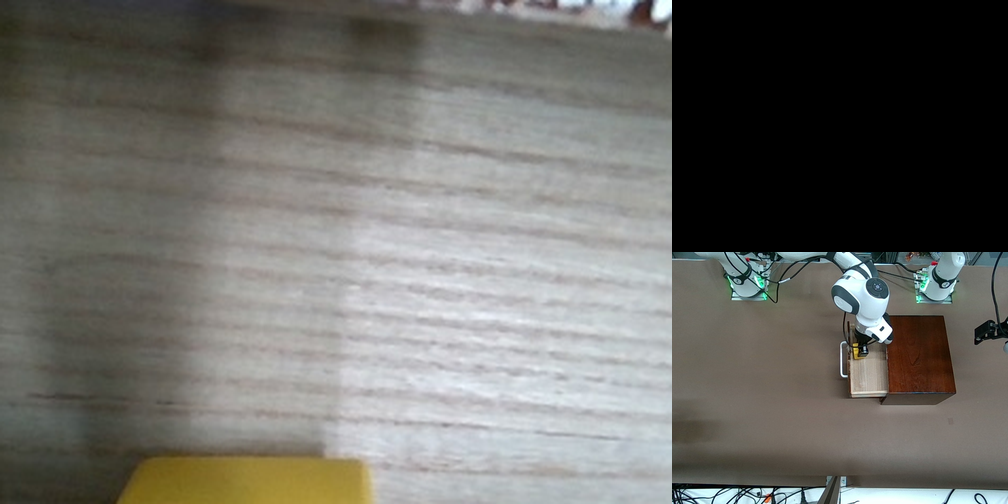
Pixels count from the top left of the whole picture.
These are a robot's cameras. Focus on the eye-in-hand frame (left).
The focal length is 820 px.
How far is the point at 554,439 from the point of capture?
7.74 inches

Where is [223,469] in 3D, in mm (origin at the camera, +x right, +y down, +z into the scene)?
(-23, 45, 167)

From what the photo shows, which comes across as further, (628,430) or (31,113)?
(628,430)

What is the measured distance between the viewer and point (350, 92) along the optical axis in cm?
17.9

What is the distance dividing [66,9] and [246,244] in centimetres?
6.1

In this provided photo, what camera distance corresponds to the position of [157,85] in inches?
6.88

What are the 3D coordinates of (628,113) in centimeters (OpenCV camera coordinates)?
(6.3, -3.0, 18.5)

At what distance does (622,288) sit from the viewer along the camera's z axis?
7.55 inches

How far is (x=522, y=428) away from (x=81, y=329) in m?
0.106

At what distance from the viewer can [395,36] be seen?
178 millimetres

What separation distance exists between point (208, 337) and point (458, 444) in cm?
6.5

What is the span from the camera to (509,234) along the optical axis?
187 millimetres

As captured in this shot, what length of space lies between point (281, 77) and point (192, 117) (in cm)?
2.1

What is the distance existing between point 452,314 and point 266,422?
50mm

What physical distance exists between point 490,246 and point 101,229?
0.284 ft

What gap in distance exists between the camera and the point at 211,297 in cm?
18.3

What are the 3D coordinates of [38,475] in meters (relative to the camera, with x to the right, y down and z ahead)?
(-0.070, 0.053, 0.186)

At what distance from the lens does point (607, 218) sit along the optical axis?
189 millimetres

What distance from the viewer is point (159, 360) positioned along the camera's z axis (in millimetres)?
184
